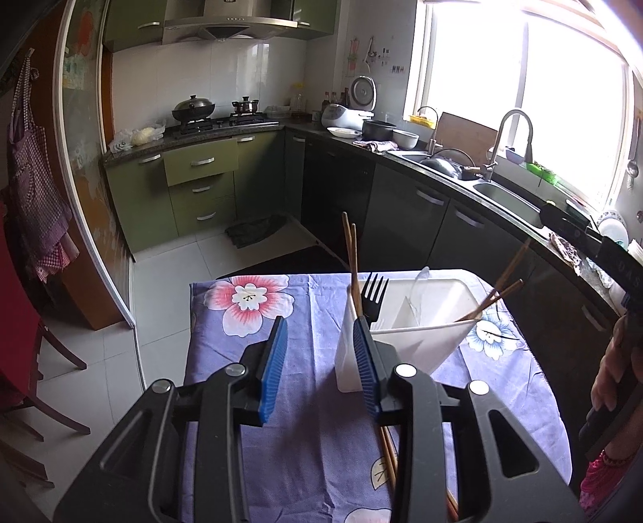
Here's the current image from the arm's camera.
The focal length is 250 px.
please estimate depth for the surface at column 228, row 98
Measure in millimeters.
1629
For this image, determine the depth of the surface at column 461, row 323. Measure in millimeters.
205
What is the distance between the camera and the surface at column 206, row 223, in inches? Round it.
66
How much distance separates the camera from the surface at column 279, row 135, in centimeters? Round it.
156
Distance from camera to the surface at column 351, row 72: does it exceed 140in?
no
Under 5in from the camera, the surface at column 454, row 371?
no
